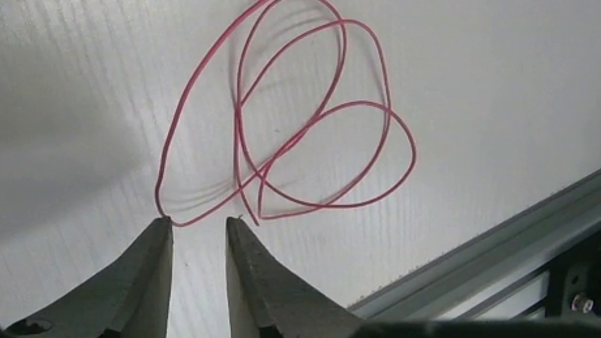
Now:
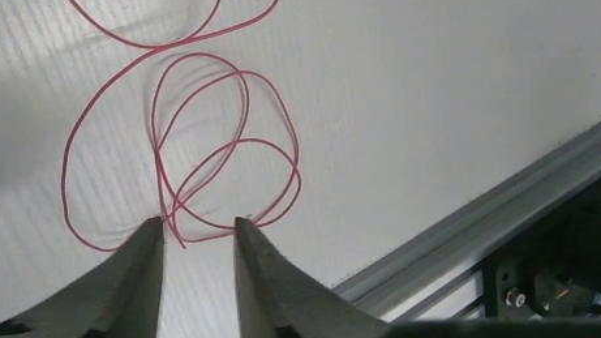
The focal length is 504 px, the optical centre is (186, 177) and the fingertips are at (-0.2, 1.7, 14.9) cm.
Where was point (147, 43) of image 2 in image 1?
out of view
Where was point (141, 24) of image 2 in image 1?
out of view
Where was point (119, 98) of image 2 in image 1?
[202, 40]
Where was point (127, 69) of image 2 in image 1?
[216, 5]
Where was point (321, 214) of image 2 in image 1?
[404, 196]
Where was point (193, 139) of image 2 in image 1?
[279, 99]
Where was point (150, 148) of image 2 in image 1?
[231, 104]
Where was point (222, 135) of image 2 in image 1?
[311, 96]
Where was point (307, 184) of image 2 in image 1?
[396, 160]
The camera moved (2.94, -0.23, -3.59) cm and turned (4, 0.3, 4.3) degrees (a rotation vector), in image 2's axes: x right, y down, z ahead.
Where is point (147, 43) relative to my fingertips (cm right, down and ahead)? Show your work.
In image 1: out of view, so can't triangulate
Depth ≈ 20.7 cm
Right of the camera = (x − centre x) × depth / focal length = (147 − 186) × 20.7 / 504 = -1.6 cm
Down from the camera = (y − centre y) × depth / focal length = (43 − 177) × 20.7 / 504 = -5.5 cm
Offset = (right, down, depth) − fingertips = (-1.6, -5.5, 20.7) − (-0.2, 1.7, 14.9) = (-1.4, -7.2, 5.8) cm
If I closed now, would that point be between the fingertips? no
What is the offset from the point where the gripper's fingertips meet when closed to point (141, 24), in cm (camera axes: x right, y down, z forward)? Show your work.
In image 1: out of view, so can't triangulate
Depth ≈ 20.4 cm
Right of the camera = (x − centre x) × depth / focal length = (141 − 186) × 20.4 / 504 = -1.8 cm
Down from the camera = (y − centre y) × depth / focal length = (24 − 177) × 20.4 / 504 = -6.2 cm
Offset = (right, down, depth) − fingertips = (-1.8, -6.2, 20.4) − (-0.2, 1.7, 14.9) = (-1.6, -7.9, 5.5) cm
If I closed now, would that point be between the fingertips? no
